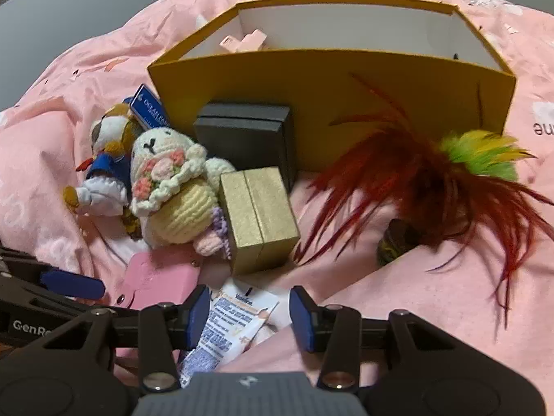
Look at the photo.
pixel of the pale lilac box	not in the image
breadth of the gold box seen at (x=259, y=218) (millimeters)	43
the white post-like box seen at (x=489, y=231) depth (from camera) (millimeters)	no white post-like box in view
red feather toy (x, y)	(x=410, y=189)
